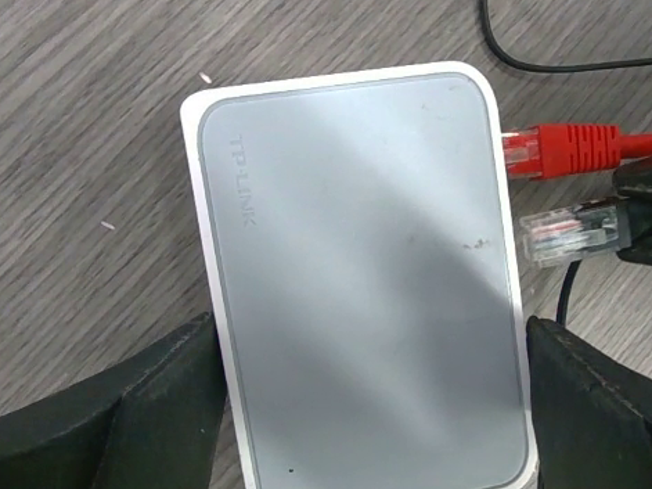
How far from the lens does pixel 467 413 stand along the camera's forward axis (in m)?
0.134

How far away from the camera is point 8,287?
148mm

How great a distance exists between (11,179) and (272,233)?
0.212ft

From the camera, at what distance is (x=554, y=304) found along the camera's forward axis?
16.6 cm

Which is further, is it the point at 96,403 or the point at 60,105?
the point at 60,105

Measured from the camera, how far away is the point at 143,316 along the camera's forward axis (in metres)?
0.152

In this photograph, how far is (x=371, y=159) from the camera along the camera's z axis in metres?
0.131

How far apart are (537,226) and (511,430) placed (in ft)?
0.157

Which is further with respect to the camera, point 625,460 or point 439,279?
point 439,279

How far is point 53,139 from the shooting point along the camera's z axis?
14.7 cm

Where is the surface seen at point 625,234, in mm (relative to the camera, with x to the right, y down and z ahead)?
(70, -2, 134)

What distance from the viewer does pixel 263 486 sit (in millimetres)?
133

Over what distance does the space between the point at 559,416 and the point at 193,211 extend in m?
0.097

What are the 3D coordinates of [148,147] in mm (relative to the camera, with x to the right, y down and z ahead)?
(-42, -23, 150)

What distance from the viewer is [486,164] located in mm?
133

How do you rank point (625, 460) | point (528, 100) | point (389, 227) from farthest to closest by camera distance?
point (528, 100)
point (389, 227)
point (625, 460)

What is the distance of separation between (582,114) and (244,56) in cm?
9.4

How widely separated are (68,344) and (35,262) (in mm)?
21

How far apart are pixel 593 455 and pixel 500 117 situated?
0.098 metres

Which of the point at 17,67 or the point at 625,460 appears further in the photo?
the point at 17,67

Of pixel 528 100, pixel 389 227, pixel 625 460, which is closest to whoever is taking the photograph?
pixel 625 460

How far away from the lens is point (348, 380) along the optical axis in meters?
0.133

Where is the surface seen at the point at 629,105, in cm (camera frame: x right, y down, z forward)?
(8.9, -4.1, 16.7)
